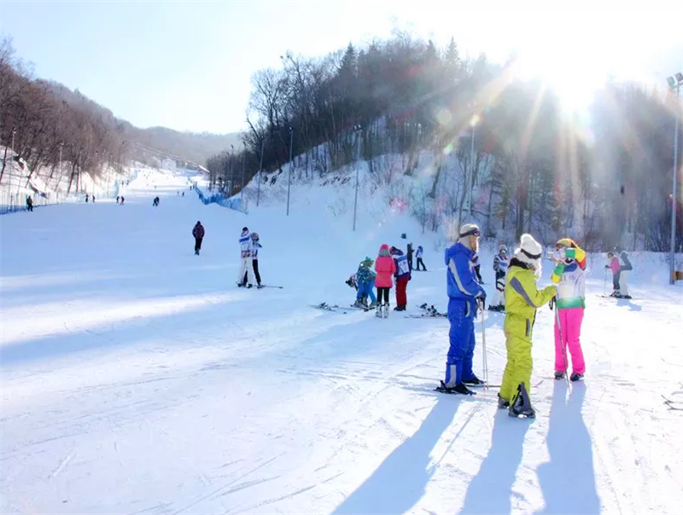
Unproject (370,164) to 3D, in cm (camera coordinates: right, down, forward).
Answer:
(294, -952, 5338)

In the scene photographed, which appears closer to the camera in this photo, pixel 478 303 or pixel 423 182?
pixel 478 303

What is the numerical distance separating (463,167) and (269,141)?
29.8 metres

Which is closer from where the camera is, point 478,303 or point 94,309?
point 478,303

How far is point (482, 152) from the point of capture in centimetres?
5247

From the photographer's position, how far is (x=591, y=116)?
2121 inches

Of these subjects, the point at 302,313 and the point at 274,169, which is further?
the point at 274,169

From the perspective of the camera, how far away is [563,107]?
171 feet

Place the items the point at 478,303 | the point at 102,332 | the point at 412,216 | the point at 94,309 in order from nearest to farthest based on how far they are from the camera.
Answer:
the point at 478,303
the point at 102,332
the point at 94,309
the point at 412,216

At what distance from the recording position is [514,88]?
51.5 metres

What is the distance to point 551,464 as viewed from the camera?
4422mm

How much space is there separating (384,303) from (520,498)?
27.9 feet

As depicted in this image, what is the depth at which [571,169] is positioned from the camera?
49.6 m

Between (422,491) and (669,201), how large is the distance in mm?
52988

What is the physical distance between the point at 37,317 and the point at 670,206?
169 feet

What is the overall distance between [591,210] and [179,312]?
46.4 m

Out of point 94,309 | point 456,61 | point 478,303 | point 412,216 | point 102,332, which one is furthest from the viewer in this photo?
point 456,61

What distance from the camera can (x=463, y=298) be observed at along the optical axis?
6.18 metres

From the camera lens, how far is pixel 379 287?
12039 millimetres

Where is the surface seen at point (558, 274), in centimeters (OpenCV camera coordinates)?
(256, 20, 612)

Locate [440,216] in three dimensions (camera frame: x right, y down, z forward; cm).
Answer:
(838, -342, 4378)

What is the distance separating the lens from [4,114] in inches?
2406

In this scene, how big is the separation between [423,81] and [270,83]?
71.8 ft
